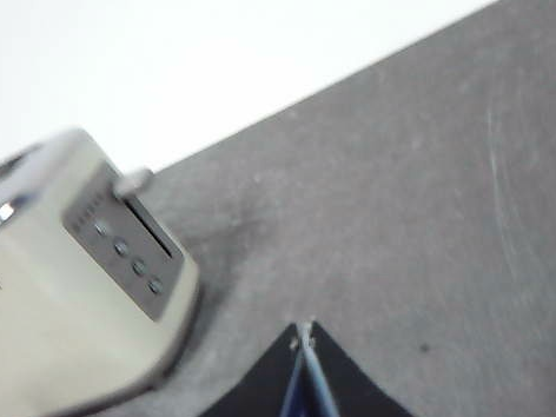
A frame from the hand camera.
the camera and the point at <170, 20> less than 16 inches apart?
Nope
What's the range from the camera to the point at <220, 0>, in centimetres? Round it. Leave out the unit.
71
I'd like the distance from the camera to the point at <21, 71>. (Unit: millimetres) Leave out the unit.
788
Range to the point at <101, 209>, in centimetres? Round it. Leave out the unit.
40
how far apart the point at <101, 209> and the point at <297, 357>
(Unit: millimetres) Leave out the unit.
323
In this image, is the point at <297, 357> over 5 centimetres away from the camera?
Yep
